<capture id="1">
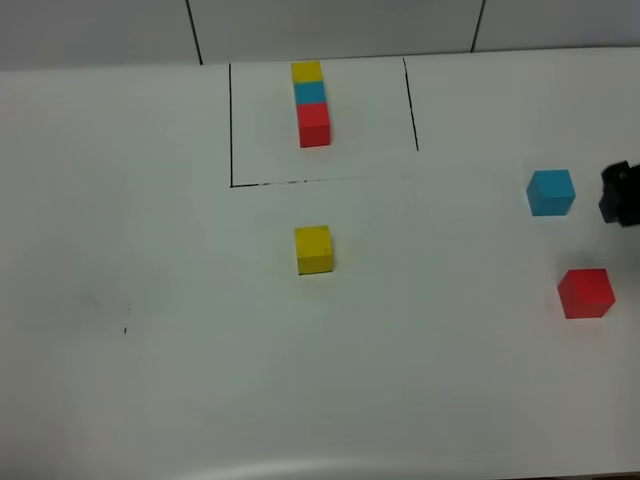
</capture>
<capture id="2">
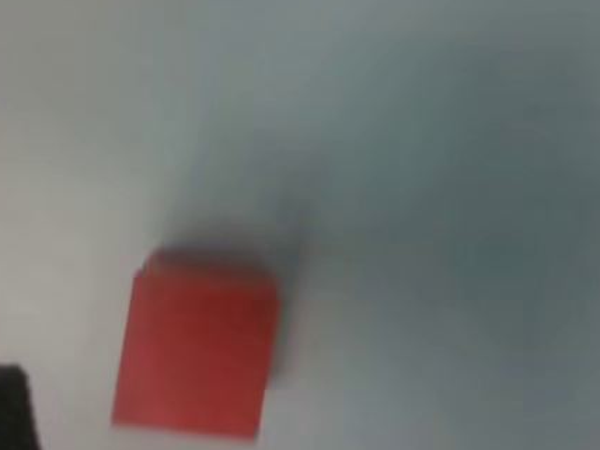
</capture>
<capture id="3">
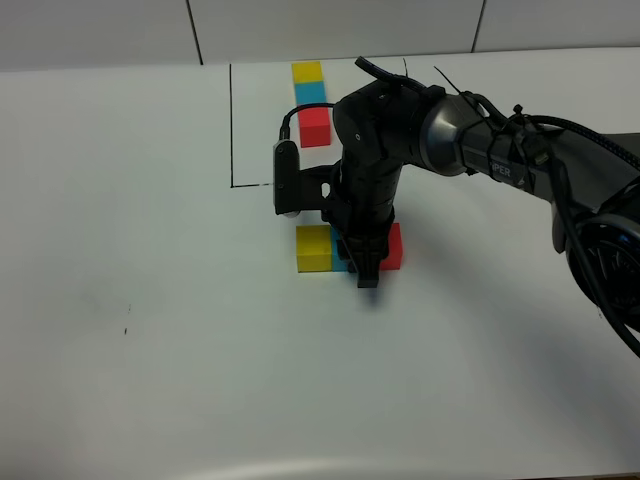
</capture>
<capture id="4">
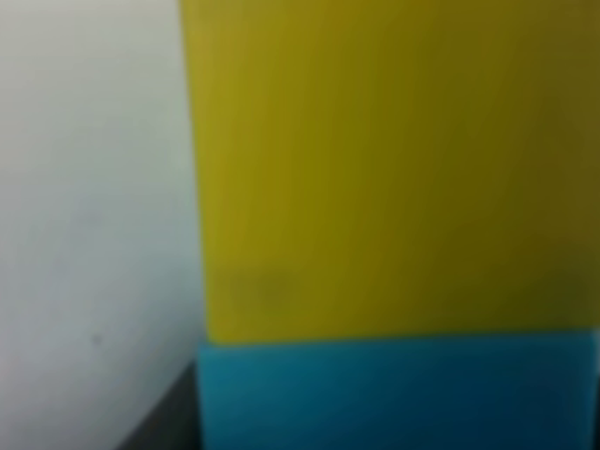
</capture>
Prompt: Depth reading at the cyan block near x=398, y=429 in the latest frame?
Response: approximately 9.8 cm

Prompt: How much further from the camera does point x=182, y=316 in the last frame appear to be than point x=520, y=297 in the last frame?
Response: approximately 3.3 cm

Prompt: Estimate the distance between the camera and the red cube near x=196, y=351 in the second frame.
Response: approximately 23.5 cm

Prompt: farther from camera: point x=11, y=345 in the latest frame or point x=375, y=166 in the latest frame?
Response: point x=11, y=345 in the latest frame

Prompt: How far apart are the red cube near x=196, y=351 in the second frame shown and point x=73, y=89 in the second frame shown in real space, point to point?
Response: approximately 9.4 cm

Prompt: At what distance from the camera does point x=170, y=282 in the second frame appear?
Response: approximately 23.3 cm

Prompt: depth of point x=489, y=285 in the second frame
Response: approximately 28.3 cm

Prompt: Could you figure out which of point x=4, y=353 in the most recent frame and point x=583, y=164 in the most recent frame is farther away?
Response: point x=4, y=353 in the most recent frame

